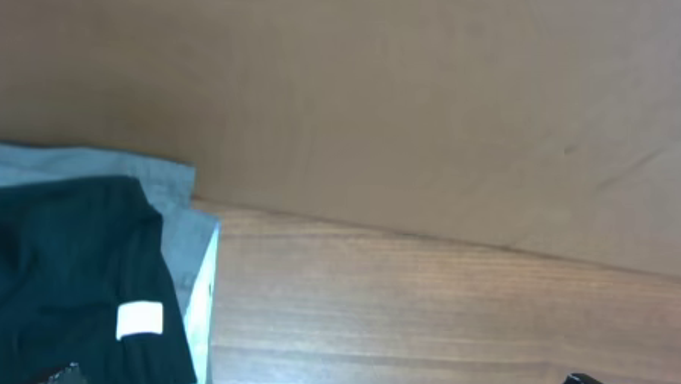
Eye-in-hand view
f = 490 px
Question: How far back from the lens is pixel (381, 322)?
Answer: 57 cm

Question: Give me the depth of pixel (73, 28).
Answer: 33 cm

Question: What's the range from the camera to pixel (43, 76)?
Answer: 37 cm

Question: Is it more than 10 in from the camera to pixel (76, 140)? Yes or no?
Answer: Yes

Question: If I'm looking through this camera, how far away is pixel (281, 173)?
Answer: 51 cm

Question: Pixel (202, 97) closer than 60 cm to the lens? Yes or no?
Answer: Yes

